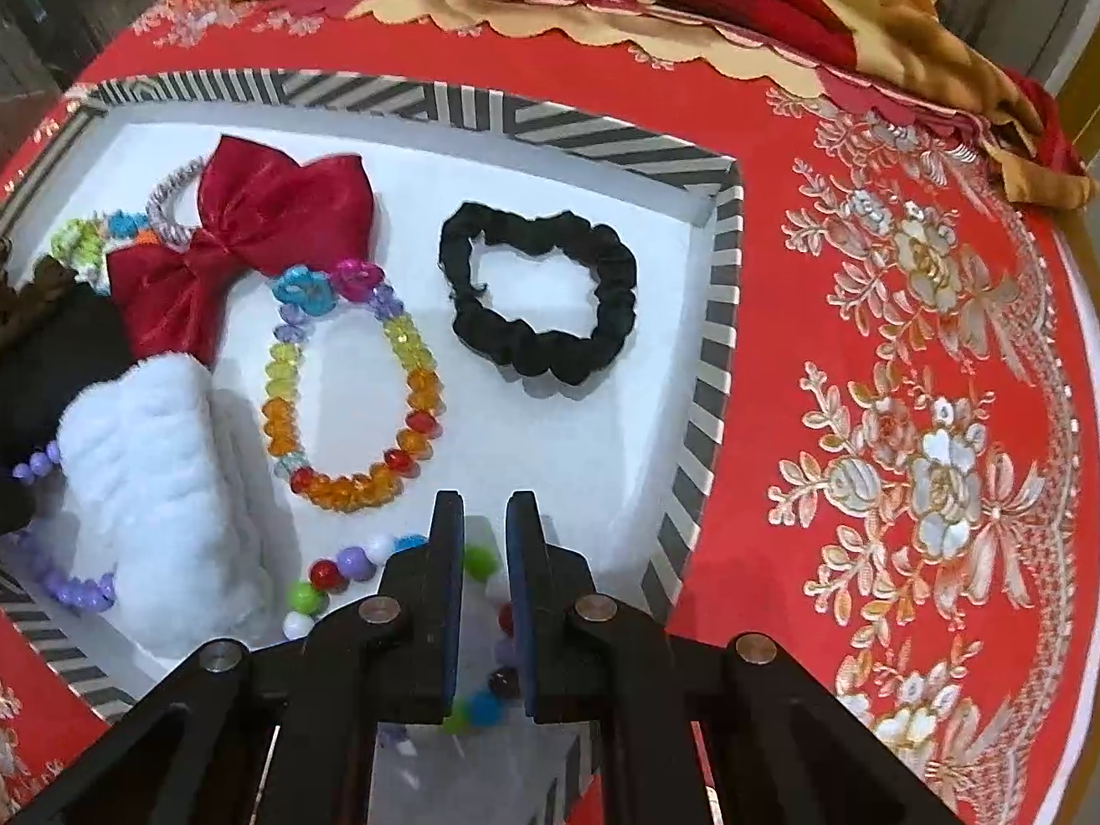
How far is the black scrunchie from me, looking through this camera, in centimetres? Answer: 14.5 centimetres
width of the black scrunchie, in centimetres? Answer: 5.6 centimetres
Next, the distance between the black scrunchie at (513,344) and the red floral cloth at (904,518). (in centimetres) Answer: 15.3 centimetres
